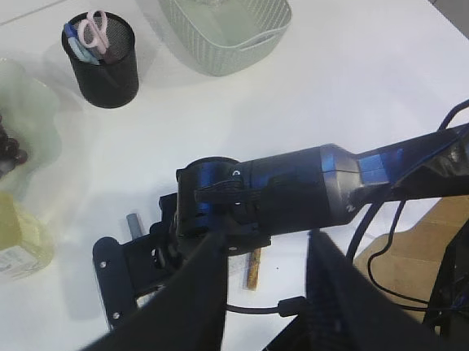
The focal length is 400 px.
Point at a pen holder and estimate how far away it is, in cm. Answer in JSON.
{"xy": [102, 63], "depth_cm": 51.0}
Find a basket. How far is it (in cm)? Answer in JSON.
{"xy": [224, 22], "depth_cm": 67.2}
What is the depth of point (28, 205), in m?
0.50
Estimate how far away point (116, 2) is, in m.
0.64
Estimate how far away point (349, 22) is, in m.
0.74
